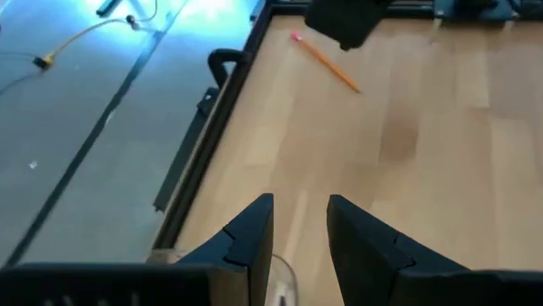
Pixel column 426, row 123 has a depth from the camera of 42.1 cm.
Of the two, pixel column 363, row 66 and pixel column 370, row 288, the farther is pixel column 363, row 66.
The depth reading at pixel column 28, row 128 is 192.1 cm.
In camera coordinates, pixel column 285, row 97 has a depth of 49.6 cm.
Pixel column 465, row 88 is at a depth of 43.9 cm.
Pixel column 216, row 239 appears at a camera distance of 7.0 cm.
